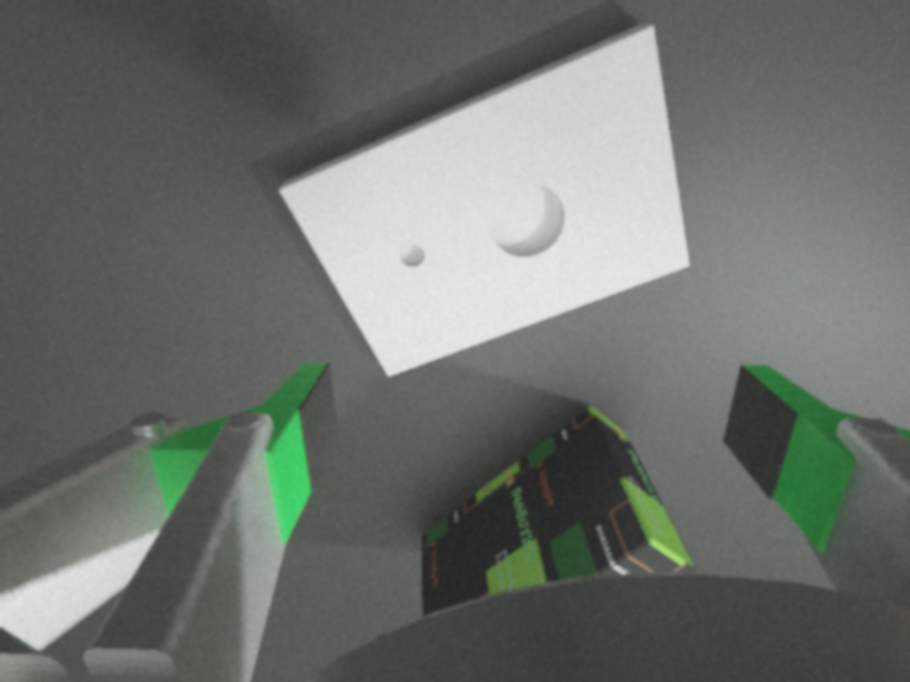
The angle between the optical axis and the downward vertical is 32 deg.
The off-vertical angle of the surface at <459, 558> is 0 deg.
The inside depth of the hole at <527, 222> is 0.5 cm.
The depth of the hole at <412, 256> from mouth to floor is 0.4 cm.
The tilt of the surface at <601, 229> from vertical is 90 deg.
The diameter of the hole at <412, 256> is 0.8 cm.
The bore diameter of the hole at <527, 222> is 2.3 cm.
